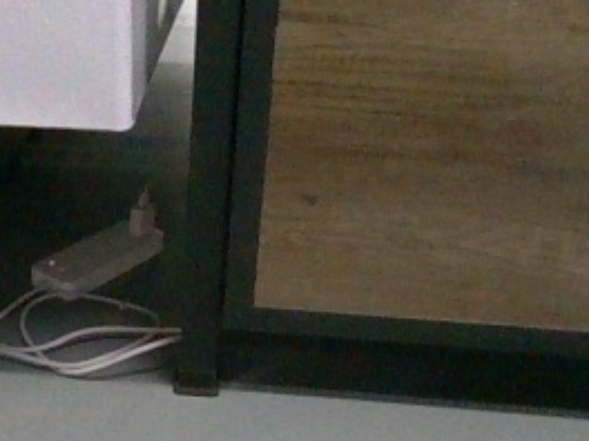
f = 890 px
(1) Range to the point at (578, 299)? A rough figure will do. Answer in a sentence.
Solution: The estimated depth of the point at (578, 299) from the camera is 1.03 meters.
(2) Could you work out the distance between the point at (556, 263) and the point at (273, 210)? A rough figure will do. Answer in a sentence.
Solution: The point at (556, 263) and the point at (273, 210) sit about 0.31 meters from each other.
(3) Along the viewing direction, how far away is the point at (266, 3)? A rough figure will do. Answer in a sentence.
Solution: In camera coordinates, the point at (266, 3) has a depth of 0.87 meters.
